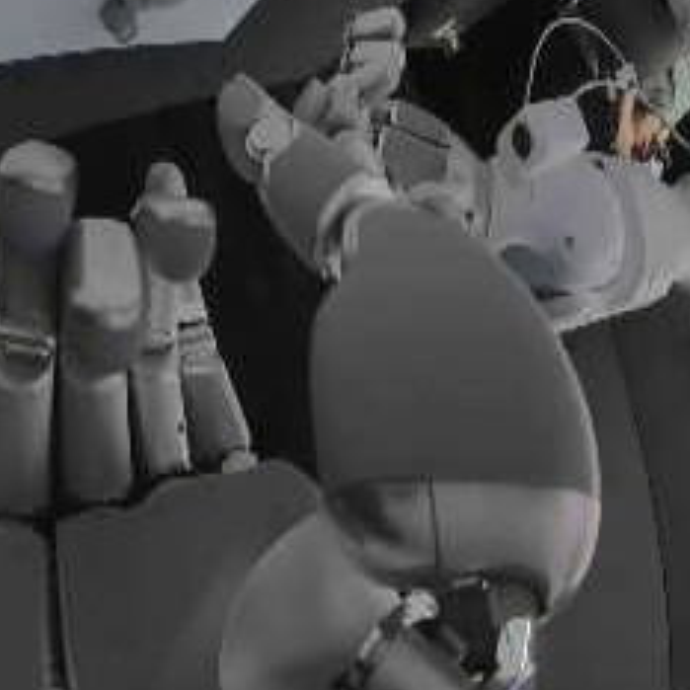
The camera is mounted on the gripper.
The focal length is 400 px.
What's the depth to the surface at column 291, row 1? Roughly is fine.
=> I'd say 36 cm.
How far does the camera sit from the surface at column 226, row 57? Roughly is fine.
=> Estimated at 39 cm.
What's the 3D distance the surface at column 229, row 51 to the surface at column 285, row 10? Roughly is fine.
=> They're about 7 cm apart.
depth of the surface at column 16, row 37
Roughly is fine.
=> The camera is 13 cm from the surface at column 16, row 37.
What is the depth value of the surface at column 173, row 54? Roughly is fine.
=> It's 29 cm away.
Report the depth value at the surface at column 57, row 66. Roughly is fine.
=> Roughly 19 cm.
